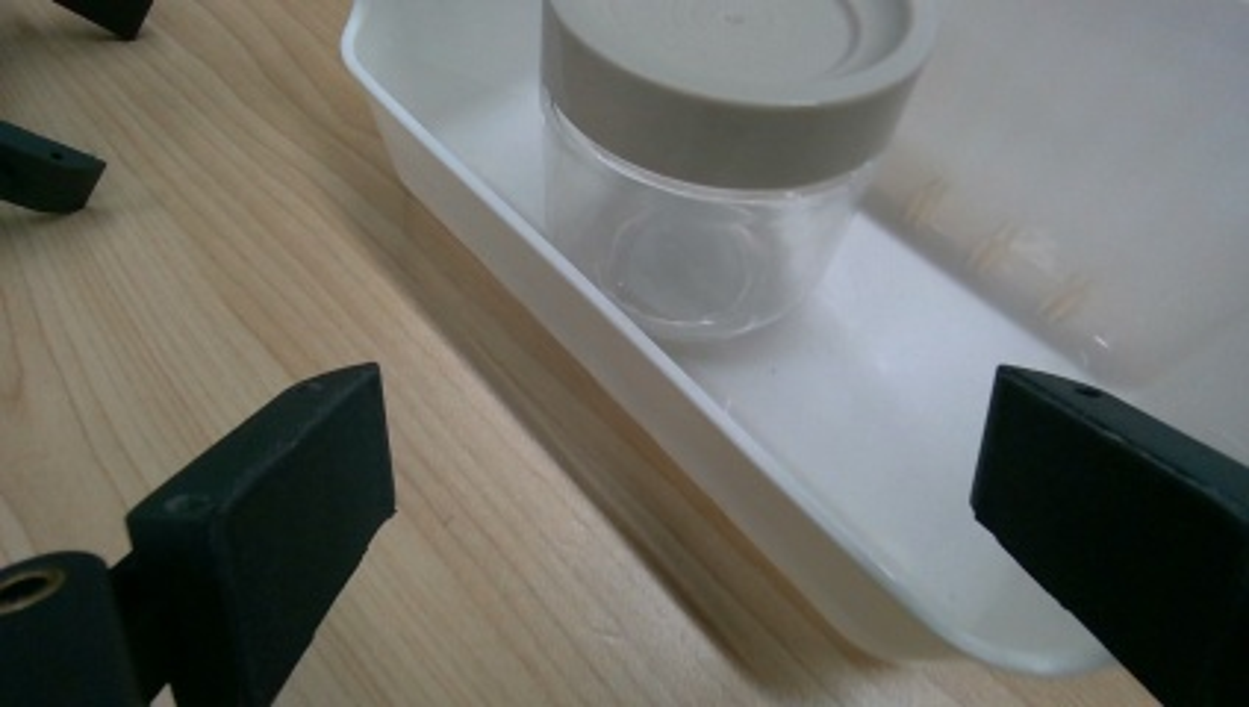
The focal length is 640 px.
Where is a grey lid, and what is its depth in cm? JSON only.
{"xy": [740, 95], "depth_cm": 10.7}
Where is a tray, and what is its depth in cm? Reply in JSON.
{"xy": [817, 419], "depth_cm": 17.6}
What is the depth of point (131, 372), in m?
0.173
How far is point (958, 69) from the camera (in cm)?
18.9
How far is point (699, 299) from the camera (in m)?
0.158
